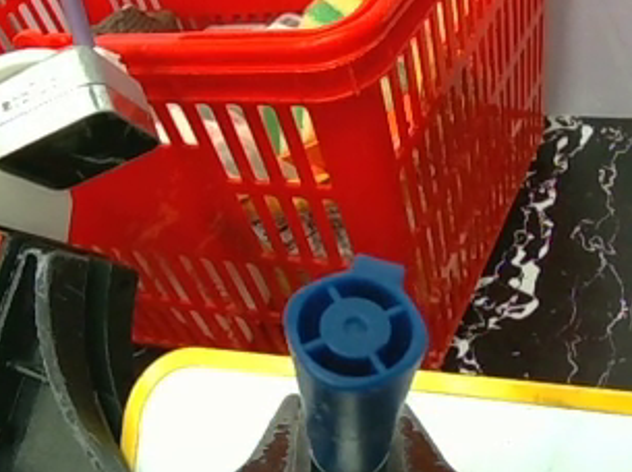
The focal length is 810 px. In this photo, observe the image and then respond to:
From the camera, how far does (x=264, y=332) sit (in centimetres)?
46.5

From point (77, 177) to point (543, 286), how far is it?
31.6cm

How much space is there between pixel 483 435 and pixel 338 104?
0.15 metres

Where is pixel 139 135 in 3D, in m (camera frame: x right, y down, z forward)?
(-0.055, -0.031, 0.264)

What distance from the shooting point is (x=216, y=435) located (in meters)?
0.24

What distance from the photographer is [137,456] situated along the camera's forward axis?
0.816 ft

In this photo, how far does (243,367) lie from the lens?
239 mm

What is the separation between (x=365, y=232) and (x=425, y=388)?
17.2 cm

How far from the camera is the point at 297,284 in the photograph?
41.3 centimetres

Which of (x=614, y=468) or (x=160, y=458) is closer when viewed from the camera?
(x=614, y=468)

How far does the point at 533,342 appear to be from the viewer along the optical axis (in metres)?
0.46

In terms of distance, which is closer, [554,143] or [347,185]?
[347,185]

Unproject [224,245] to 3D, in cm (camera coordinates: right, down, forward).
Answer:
(-4.5, 0.5, 41.3)

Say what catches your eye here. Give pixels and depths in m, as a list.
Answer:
- blue-capped marker (355, 357): 0.075 m

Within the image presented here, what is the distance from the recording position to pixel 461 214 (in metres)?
0.44

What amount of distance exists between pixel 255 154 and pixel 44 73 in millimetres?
123

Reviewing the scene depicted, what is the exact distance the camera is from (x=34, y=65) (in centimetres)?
24.8

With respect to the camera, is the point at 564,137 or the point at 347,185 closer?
the point at 347,185
